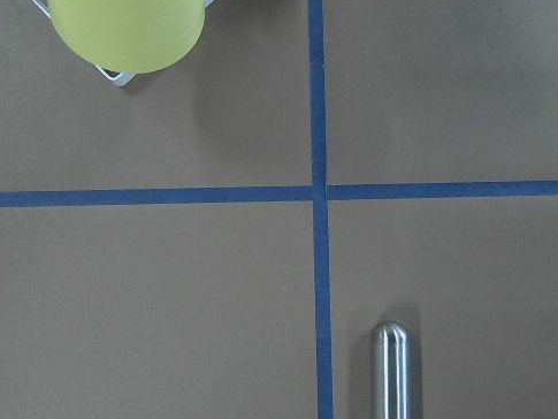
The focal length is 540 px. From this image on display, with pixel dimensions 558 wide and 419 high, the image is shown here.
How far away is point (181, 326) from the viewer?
348 millimetres

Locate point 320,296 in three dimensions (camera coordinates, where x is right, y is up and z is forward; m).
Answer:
(0.027, -0.057, 0.348)

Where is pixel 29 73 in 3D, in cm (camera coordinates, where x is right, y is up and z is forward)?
(-16.2, 8.9, 36.0)

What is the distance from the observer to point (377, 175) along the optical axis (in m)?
0.353

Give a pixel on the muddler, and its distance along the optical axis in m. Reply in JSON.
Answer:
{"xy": [391, 412], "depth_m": 0.336}

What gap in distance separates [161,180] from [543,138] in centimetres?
25.5

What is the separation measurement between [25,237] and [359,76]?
0.793 feet

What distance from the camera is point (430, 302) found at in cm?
34.7

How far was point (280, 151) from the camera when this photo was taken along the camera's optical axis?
35.4cm

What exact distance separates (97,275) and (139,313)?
0.037 meters

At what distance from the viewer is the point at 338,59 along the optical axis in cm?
35.8

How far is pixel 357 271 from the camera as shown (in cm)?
34.9

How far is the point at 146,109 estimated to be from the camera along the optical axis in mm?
357

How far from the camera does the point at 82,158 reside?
14.02 inches

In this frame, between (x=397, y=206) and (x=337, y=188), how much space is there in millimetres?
41
